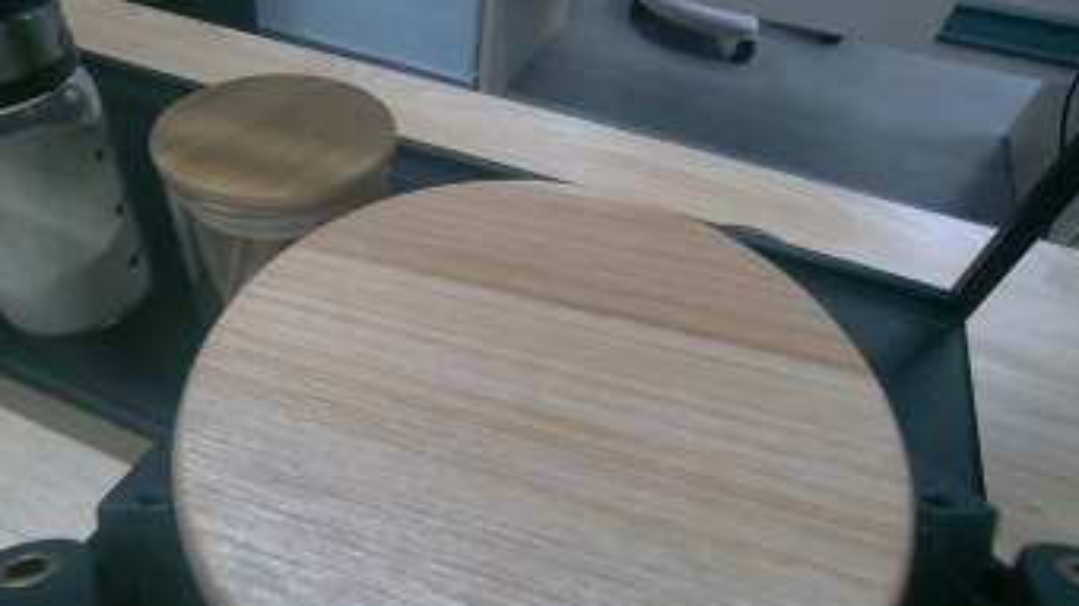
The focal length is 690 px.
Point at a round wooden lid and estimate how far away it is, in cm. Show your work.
Location: (544, 455)
Edge pixels: (172, 469), (906, 469)
Size in the image = 906 - 172 = 734 px
Physical size ≈ 7.5 cm
Depth = focal length × physical size / size in the image = 690 × 7.5 / 734 = 7.1 cm
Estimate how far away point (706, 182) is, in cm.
35.4
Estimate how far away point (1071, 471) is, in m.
0.241
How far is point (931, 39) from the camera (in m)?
1.237
